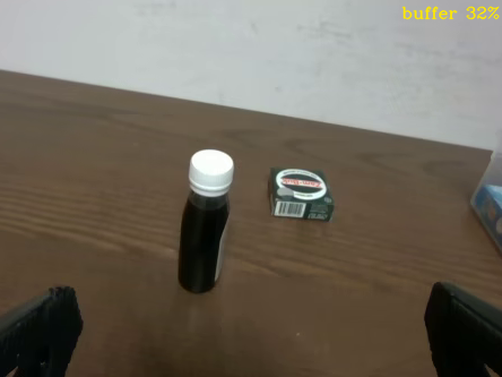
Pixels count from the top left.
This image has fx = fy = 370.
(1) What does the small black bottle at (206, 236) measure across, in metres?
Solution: 0.032 metres
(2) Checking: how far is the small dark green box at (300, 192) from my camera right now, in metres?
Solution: 0.386 metres
